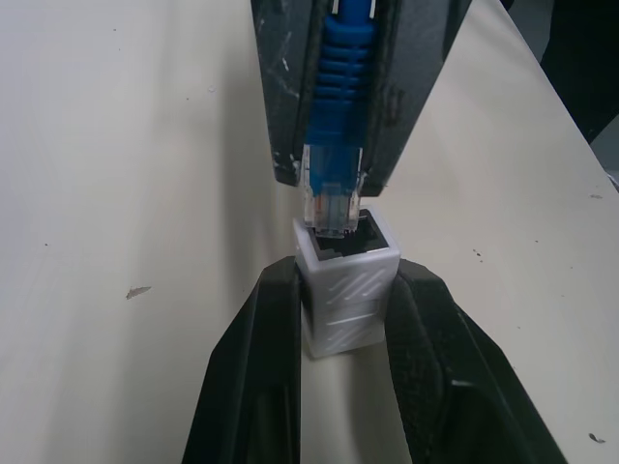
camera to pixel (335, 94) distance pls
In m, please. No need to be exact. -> 0.06 m.
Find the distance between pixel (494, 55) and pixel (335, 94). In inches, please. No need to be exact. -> 7 in.
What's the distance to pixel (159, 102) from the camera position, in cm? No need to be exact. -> 15 cm.
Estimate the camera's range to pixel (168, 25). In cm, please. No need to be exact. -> 18 cm.
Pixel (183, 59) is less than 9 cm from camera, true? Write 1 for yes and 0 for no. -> 0
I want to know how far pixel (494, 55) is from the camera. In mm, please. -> 189 mm.
